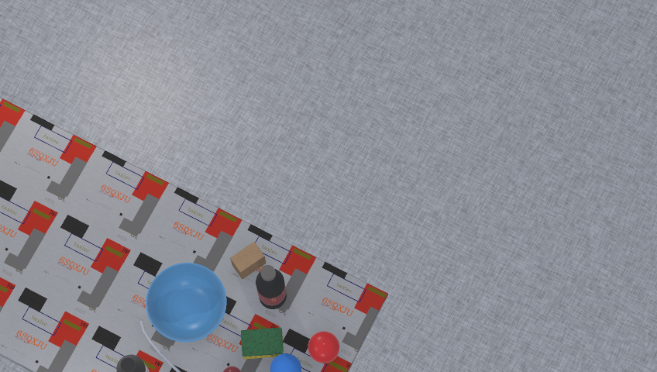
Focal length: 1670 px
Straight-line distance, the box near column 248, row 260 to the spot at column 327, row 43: 1.4 m.
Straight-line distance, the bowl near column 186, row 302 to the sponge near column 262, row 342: 0.2 m.
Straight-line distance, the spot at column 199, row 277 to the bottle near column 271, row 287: 0.2 m.
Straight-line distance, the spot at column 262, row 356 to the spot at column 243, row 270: 0.2 m.
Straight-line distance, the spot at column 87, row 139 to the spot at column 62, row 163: 1.0 m.
